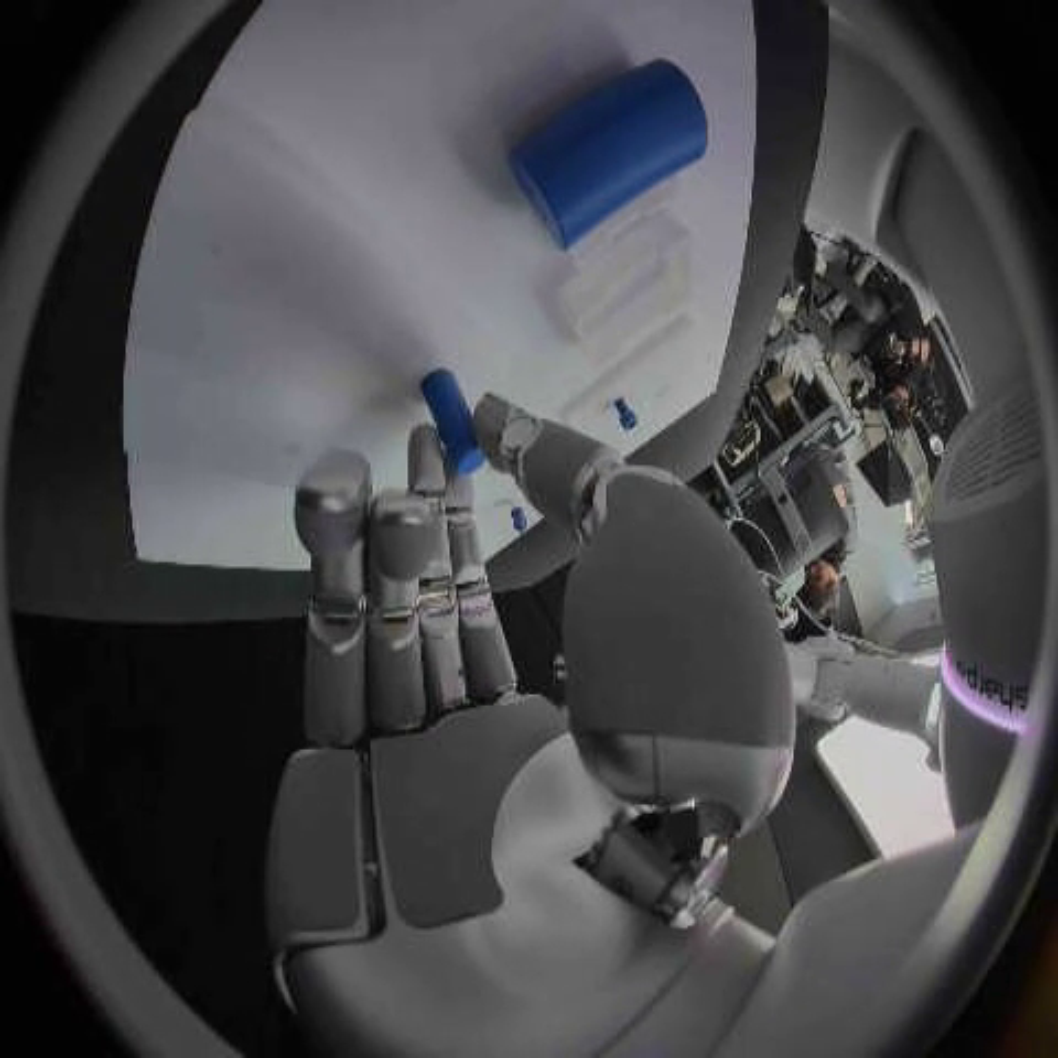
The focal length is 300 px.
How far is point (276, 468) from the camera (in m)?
0.119
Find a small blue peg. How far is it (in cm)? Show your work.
Location: (452, 422)
Opposite edges: (435, 369), (471, 475)
Size in the image = sqrt((471 - 435)^2 + (475 - 369)^2) = 112 px
True size ≈ 4.4 cm
Distance from the camera = focal length * true size / size in the image = 300 * 4.4 / 112 = 11.8 cm
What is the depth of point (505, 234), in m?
0.094
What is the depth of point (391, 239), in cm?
7.8
